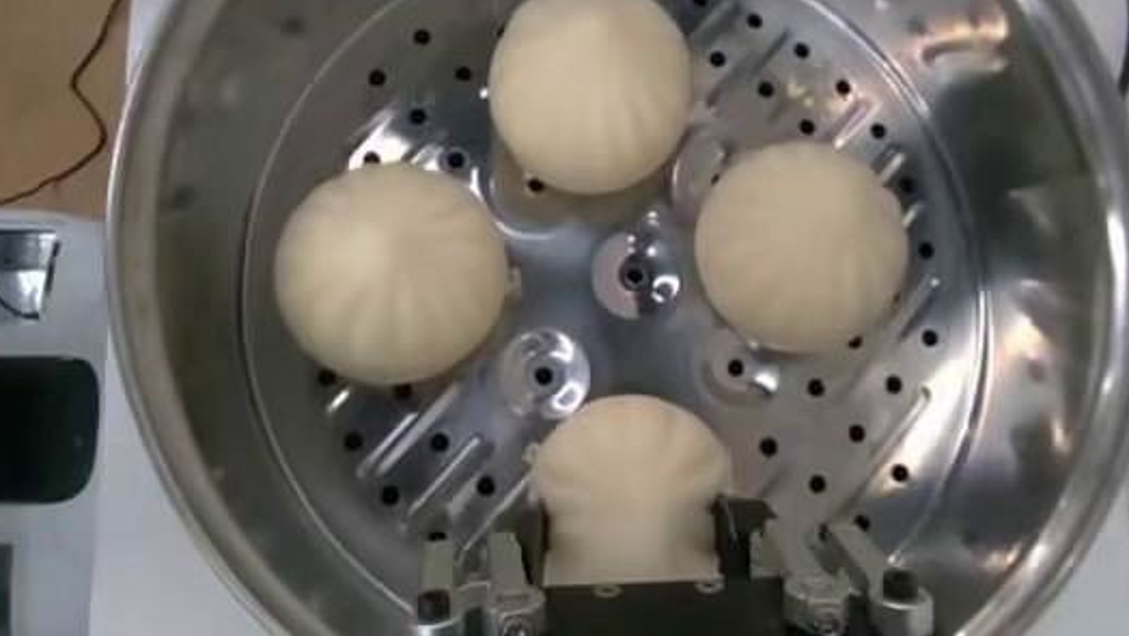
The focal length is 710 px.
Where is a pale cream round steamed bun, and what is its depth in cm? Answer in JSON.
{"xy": [391, 266], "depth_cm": 21.9}
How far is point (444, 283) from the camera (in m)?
0.23
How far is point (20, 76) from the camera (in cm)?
114.7
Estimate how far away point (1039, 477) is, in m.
0.21
